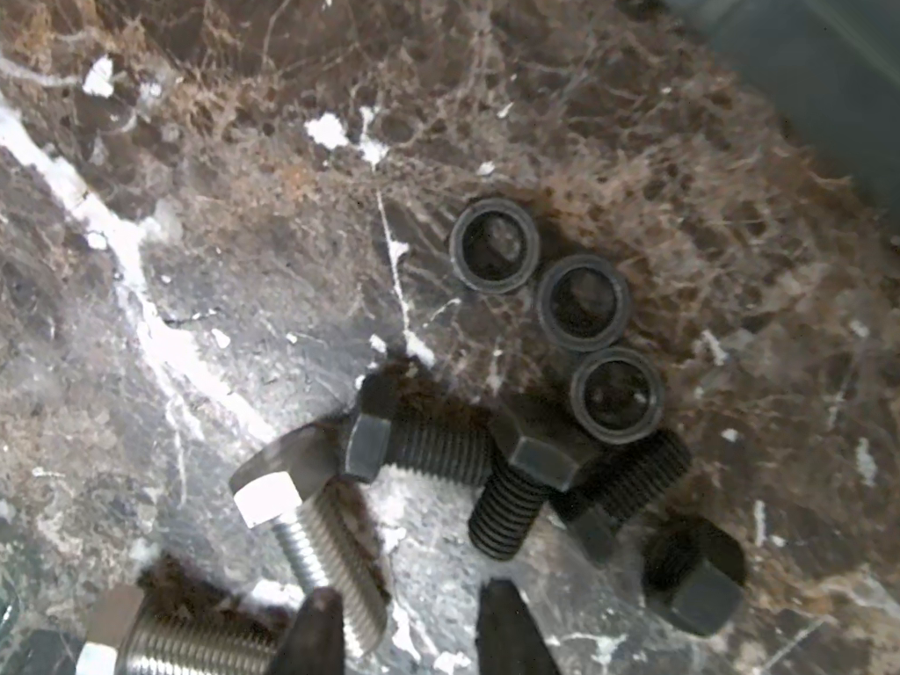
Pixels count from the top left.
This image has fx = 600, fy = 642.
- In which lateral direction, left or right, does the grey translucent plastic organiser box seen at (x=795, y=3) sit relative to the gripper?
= right
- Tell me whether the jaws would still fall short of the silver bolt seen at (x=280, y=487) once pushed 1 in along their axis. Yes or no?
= yes
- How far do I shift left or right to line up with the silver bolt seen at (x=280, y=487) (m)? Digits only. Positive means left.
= +0.028
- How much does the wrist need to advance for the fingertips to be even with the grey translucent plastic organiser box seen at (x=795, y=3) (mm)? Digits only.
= 41
